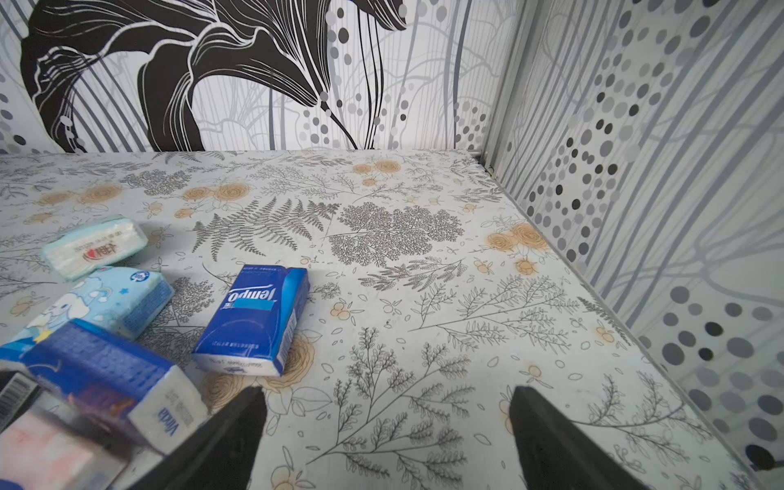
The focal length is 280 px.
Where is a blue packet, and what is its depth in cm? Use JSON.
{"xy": [243, 344], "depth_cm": 17.1}
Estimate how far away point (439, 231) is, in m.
0.31
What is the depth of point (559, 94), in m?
0.37
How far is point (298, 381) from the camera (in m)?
0.19
